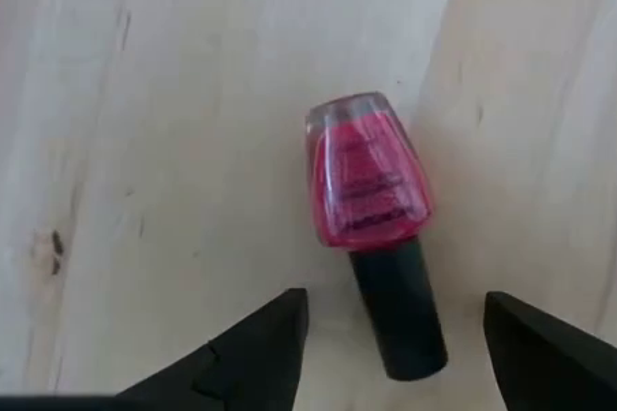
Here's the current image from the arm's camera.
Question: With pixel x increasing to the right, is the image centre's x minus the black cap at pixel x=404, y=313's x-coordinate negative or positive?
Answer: negative

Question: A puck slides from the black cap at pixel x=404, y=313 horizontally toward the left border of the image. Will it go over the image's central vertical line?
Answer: yes

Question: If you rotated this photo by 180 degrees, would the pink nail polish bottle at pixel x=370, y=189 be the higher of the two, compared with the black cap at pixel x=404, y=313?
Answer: no

